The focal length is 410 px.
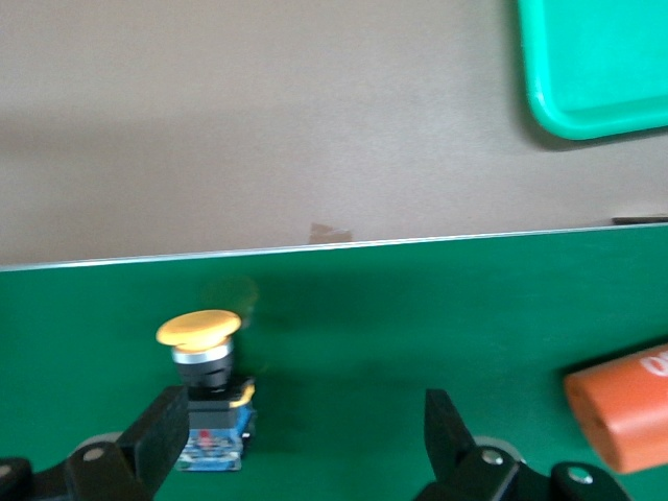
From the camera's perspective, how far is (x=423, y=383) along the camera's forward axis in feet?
0.702

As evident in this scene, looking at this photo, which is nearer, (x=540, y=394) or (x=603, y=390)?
(x=603, y=390)

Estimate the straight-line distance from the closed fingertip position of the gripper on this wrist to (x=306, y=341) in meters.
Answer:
0.054

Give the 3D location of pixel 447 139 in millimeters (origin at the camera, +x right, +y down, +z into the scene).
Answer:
(74, -75, 269)

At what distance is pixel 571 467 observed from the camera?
9.8cm

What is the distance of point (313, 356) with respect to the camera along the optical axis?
0.217 m

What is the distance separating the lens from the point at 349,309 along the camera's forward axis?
21.3 centimetres

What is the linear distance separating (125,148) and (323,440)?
24.0 cm

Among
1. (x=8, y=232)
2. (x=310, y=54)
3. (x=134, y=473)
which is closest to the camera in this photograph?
(x=134, y=473)

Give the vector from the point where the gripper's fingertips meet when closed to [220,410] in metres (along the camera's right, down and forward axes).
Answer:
(-0.047, 0.019, 0.037)

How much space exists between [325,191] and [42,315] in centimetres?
18.5

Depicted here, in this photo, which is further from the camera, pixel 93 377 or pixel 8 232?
pixel 8 232

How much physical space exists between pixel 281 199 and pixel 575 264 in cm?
18.4

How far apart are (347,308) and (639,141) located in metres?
0.220

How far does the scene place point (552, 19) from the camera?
0.255 metres

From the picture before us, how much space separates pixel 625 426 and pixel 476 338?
7.2cm

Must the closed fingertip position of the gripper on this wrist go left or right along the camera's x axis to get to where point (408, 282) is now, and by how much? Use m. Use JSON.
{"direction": "right", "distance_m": 0.048}

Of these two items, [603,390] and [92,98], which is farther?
[92,98]

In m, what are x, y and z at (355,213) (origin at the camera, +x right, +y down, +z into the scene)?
(0.013, -0.027, 0.280)

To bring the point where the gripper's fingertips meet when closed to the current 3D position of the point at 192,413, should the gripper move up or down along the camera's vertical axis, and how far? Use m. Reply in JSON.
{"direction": "down", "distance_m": 0.021}

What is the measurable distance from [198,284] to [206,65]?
16.0 centimetres

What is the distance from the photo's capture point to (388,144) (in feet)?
0.897

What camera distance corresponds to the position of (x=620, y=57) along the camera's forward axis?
254 millimetres

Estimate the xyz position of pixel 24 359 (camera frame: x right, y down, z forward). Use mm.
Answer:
(-180, 62, 230)

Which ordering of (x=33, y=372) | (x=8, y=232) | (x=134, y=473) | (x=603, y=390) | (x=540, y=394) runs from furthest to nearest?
(x=8, y=232), (x=33, y=372), (x=540, y=394), (x=603, y=390), (x=134, y=473)

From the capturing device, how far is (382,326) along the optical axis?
0.213 metres

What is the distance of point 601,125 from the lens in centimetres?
23.8
